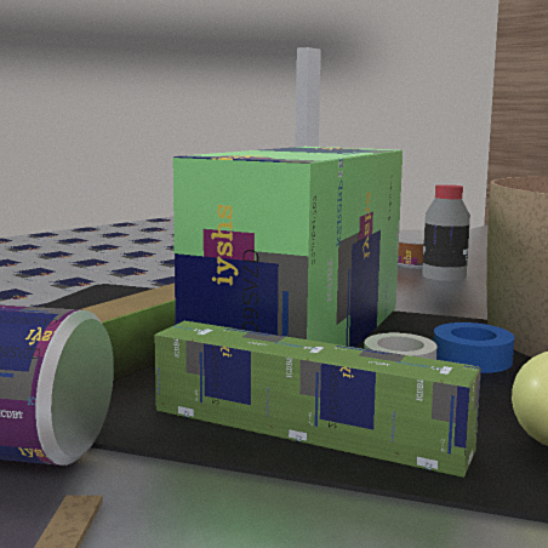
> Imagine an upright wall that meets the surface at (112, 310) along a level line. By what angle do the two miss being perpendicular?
1°
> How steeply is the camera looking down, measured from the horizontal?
13°
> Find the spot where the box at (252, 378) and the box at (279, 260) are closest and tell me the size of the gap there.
2.4 cm
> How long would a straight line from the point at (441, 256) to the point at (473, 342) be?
28.7 cm
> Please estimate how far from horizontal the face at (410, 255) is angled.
90°
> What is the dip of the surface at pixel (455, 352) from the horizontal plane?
90°
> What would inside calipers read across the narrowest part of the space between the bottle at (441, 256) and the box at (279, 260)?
14.9 cm
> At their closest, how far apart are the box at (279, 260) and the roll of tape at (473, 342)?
5.6 cm
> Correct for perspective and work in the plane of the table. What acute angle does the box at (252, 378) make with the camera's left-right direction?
26°
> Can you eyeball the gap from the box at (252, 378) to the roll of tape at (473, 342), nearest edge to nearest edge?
11.8 cm
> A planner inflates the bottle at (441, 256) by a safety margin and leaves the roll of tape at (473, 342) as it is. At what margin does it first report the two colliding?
23.7 cm
